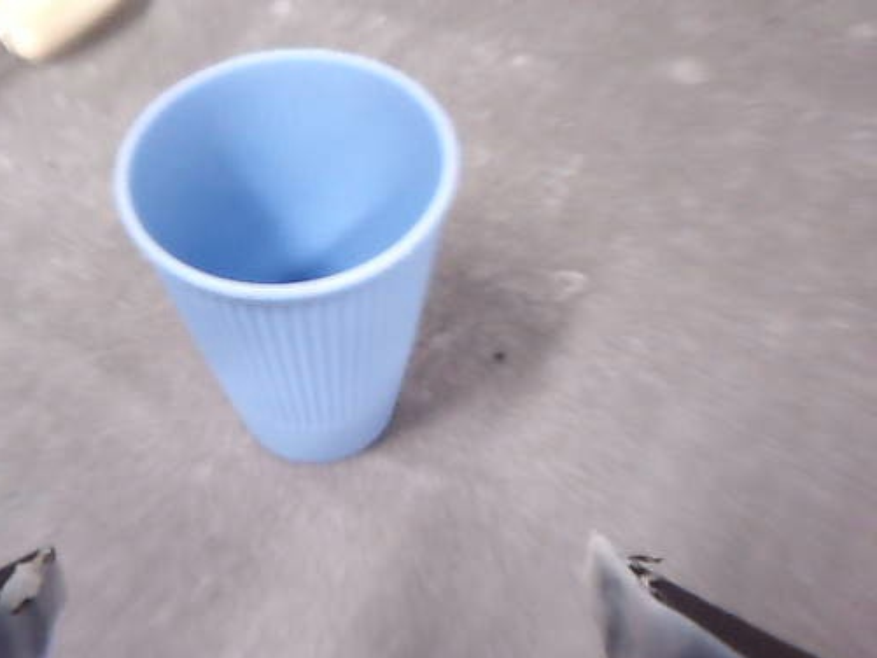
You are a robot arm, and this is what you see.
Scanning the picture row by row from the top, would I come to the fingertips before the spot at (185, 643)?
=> Yes.
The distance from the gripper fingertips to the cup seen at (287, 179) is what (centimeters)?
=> Distance is 13.7 centimetres.
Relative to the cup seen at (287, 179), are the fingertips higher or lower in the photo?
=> The fingertips are lower in the photo.
